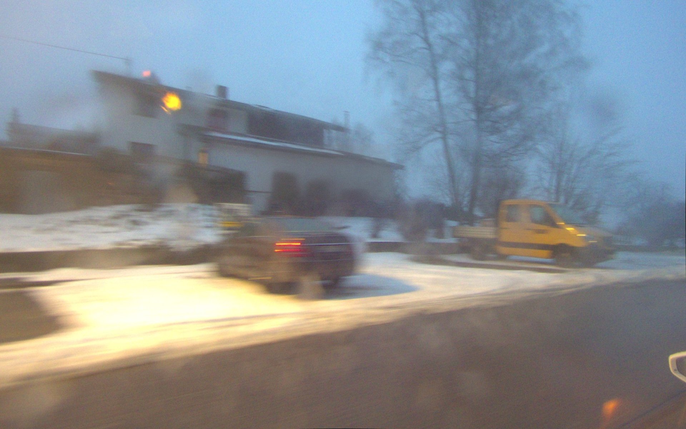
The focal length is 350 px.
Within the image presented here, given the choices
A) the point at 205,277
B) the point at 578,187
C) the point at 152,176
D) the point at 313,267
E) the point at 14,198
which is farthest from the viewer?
the point at 578,187

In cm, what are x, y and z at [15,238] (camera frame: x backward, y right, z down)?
(-964, -905, 56)

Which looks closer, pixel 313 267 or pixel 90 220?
pixel 313 267

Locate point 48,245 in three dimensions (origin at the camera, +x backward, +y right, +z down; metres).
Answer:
(-9.13, -7.72, 0.72)

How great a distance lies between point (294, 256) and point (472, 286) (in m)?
3.84

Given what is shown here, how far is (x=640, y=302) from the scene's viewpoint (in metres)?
6.29

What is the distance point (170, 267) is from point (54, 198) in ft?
19.2

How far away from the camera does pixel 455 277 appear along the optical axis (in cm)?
836

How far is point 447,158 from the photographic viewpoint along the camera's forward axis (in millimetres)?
23440

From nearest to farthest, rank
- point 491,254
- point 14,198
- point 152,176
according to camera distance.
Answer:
point 14,198 → point 152,176 → point 491,254

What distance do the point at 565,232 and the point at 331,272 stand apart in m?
9.02

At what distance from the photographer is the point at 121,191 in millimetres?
12847

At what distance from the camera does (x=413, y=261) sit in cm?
1188

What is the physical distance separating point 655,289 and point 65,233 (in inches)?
602

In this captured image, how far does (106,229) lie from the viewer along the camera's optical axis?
11.1 meters

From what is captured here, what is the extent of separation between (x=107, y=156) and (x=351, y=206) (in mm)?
16460

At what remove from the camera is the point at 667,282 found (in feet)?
28.3

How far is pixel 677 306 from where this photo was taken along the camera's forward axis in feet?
19.9

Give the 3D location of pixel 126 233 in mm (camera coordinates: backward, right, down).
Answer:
(-10246, -6373, 477)

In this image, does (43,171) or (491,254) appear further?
(491,254)

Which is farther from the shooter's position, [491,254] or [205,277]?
[491,254]

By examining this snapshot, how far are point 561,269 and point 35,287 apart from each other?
40.9 feet

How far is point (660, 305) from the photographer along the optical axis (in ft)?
20.3
